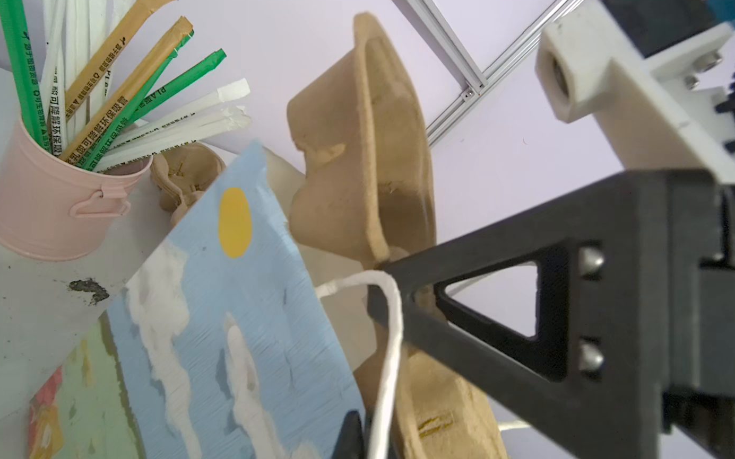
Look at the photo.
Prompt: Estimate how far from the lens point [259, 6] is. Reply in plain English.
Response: Somewhere near 50.5 cm.

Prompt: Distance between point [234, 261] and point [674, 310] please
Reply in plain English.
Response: Roughly 13.6 cm in a straight line.

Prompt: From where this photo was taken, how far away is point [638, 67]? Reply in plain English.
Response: It's roughly 11.9 cm from the lens.

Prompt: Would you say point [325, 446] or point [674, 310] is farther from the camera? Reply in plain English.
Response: Point [325, 446], I'd say.

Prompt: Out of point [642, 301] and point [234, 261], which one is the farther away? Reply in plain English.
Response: That's point [234, 261].

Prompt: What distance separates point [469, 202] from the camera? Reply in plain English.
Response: It's 81.4 cm away.

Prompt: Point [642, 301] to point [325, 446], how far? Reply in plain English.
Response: It comes to 9.4 cm.

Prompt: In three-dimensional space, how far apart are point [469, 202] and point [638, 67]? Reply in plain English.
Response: Estimated: 70.9 cm.

